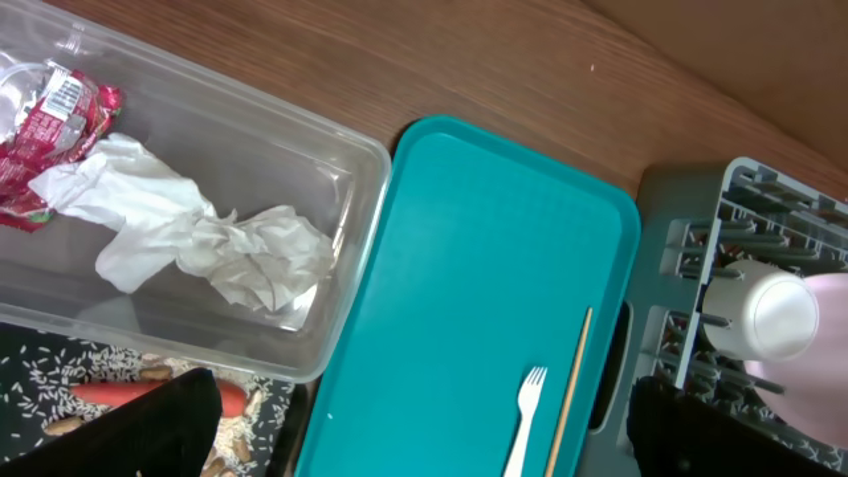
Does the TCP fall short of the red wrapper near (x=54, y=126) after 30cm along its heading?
Nope.
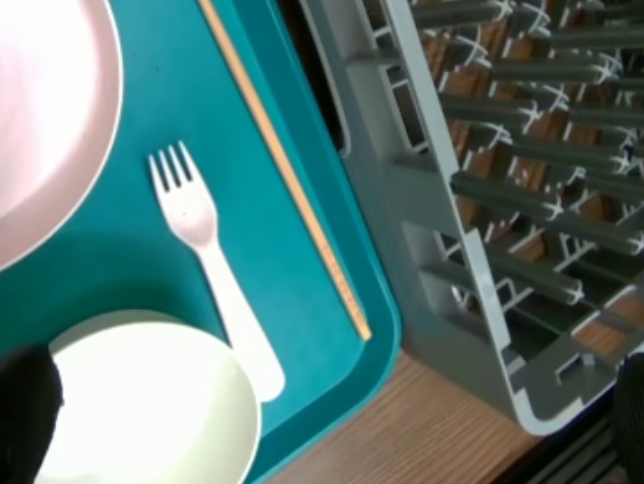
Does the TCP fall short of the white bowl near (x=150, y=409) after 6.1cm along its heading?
Yep.
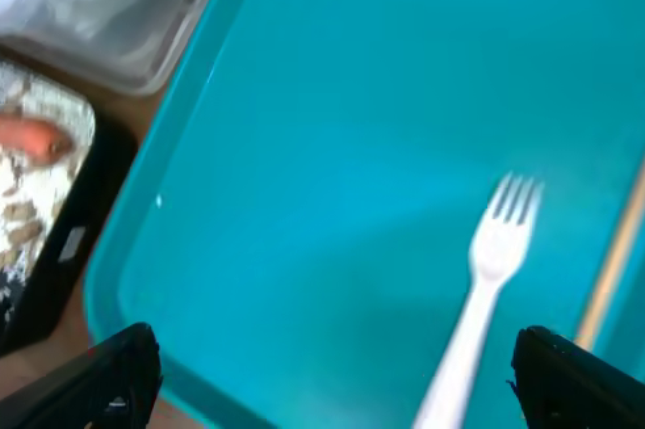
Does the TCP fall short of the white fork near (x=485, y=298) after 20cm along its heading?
Nope.
